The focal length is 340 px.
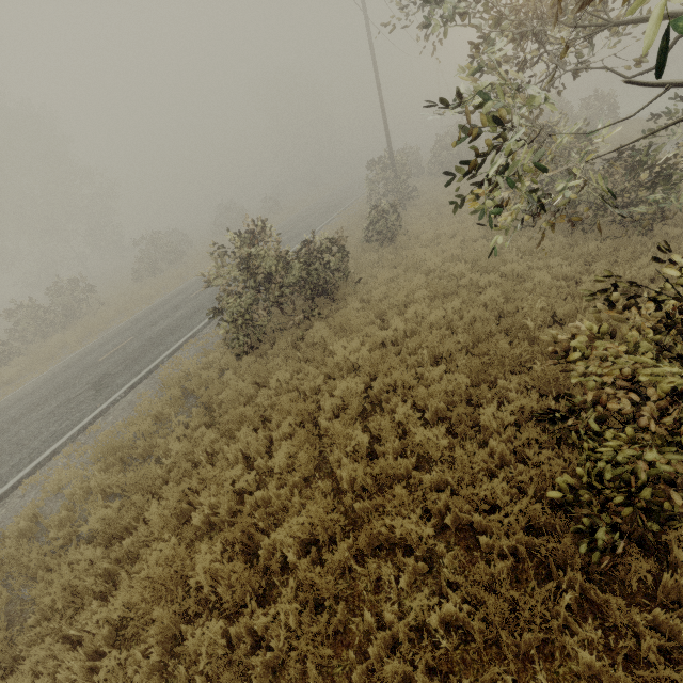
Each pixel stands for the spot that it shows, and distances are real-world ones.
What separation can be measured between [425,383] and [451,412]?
84 centimetres

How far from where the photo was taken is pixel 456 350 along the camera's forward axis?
7387 millimetres

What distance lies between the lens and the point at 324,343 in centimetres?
956

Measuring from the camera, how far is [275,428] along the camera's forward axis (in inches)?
268

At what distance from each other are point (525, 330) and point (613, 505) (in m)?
4.45

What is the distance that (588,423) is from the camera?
365cm

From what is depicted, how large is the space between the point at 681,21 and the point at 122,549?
822cm

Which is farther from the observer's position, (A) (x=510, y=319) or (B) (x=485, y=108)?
(A) (x=510, y=319)

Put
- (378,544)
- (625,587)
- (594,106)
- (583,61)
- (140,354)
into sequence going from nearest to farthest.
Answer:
(625,587)
(378,544)
(583,61)
(140,354)
(594,106)

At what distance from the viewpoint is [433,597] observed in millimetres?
3713

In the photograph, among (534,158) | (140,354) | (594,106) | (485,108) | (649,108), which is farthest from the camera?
(649,108)

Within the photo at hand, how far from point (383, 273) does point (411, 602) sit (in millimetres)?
9939

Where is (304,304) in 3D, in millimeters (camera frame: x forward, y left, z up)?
(12945, 1396, 1396)

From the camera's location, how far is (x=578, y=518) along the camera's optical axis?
4078 mm

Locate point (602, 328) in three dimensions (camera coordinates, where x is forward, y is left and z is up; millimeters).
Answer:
(3510, -2682, 137)

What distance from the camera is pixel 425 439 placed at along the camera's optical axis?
17.7ft

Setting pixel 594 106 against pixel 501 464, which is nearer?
pixel 501 464

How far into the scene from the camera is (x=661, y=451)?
112 inches

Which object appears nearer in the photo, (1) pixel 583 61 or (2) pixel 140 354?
(1) pixel 583 61

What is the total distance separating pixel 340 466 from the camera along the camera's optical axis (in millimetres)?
5895
